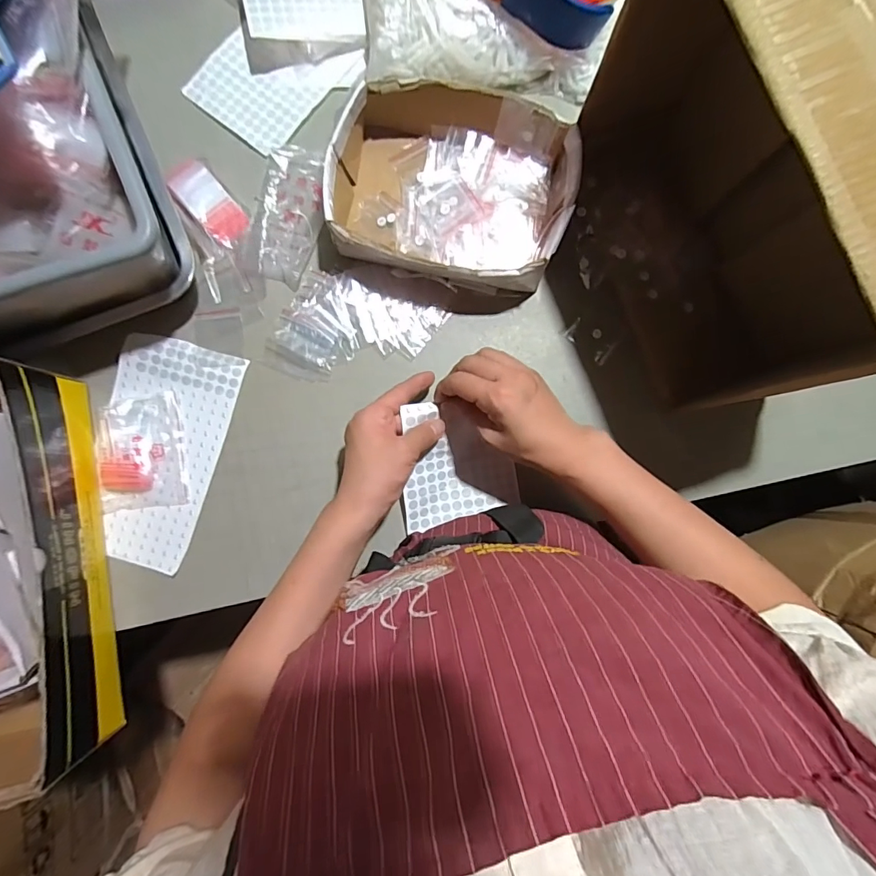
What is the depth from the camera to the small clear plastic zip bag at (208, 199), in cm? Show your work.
Edge pixels: (177, 169), (240, 240)
Actual size across the line of sight ≈ 9.9 cm
Size in pixels = √((240 - 177)² + (240 - 169)²) = 95 px
Focal length ≈ 460 px
Distance = focal length · actual size / size in pixels = 460 · 9.9 / 95 = 47.9 cm
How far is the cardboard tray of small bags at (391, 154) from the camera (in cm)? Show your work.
Edge pixels: (322, 186), (579, 186)
Actual size across the line of sight ≈ 26.4 cm
Size in pixels = 579 - 322 = 257 px
Distance = focal length · actual size / size in pixels = 460 · 26.4 / 257 = 47.3 cm
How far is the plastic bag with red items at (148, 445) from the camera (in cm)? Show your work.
Edge pixels: (145, 396), (145, 508)
Actual size across the line of sight ≈ 11.3 cm
Size in pixels = 508 - 396 = 112 px
Distance = focal length · actual size / size in pixels = 460 · 11.3 / 112 = 46.4 cm
